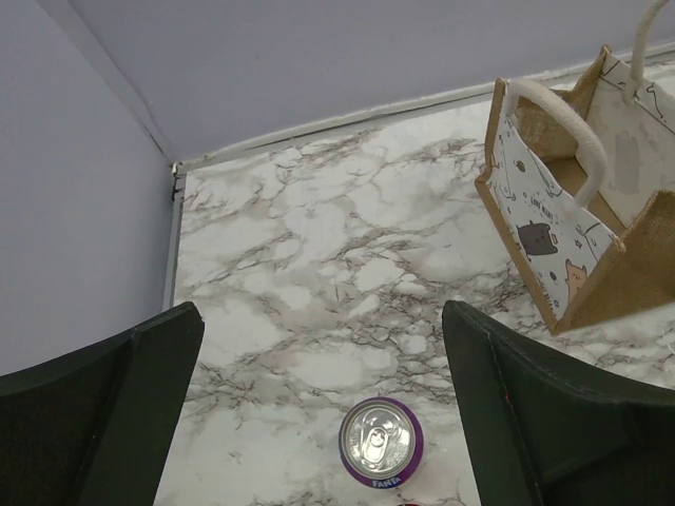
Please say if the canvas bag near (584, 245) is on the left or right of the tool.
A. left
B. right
B
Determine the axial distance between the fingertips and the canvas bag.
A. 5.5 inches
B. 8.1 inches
A
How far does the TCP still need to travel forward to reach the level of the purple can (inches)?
0.4 inches
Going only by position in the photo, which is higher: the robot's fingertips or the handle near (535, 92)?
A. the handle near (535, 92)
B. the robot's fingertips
A
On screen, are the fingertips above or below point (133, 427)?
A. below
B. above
B
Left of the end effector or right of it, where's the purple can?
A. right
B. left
A
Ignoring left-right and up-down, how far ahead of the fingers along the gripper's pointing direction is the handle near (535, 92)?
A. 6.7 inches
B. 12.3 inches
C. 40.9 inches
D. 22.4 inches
A
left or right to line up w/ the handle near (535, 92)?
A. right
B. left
A
